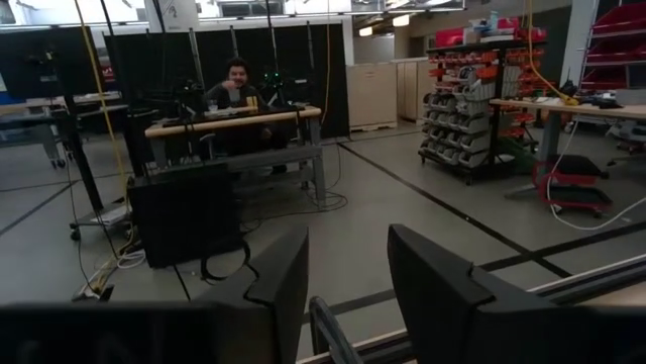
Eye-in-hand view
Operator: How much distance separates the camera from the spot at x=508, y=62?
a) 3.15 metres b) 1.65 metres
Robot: a
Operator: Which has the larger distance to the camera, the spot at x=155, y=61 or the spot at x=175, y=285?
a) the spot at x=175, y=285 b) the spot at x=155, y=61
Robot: b
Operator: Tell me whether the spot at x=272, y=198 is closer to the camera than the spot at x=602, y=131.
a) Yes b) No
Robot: a
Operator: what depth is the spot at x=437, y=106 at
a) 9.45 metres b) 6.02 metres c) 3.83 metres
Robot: c
